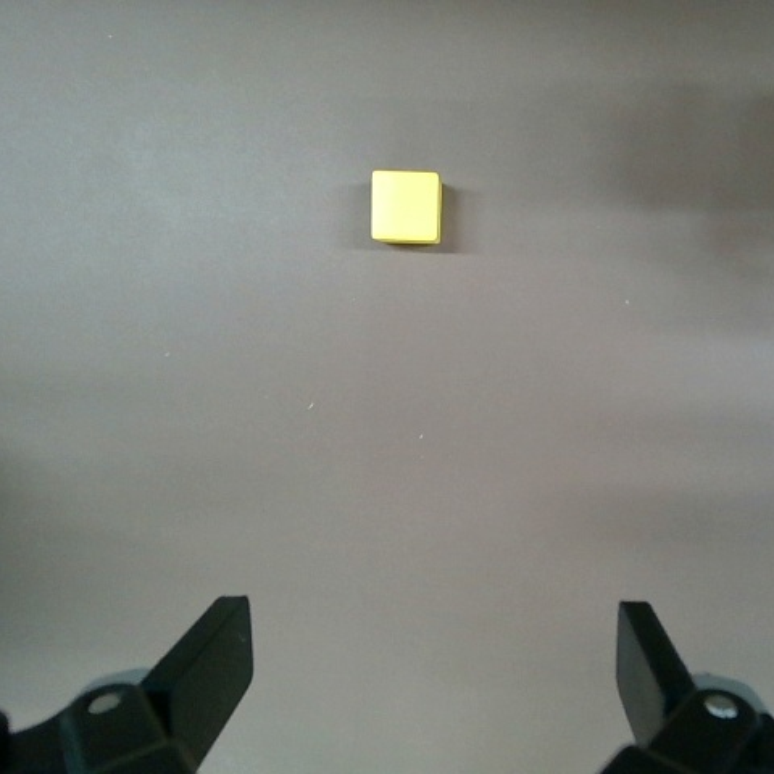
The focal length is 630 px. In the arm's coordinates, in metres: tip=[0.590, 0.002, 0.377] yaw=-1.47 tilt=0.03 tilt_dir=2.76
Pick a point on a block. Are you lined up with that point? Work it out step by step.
Block: at (407, 197)
Spot straight below the gripper: (471, 395)
Gap right in the image ≈ -0.045 m
Gap up in the image ≈ 0.156 m
Image right, in the arm's axes = (cos(yaw), sin(yaw)) = (cos(-1.47), sin(-1.47)) = (0.101, -0.995)
Image up, in the arm's axes = (-sin(yaw), cos(yaw)) = (0.995, 0.101)
Move = gap right · image right + gap up · image up = -0.045 · (0.101, -0.995) + 0.156 · (0.995, 0.101) = (0.151, 0.061) m
Goal = tip + move = (0.590, 0.002) + (0.151, 0.061) = (0.741, 0.063) m
Distance to move = √(0.151² + 0.061²) = 0.163 m
Lined up (within 0.02 m)? 0.163 ≥ 0.02, so no
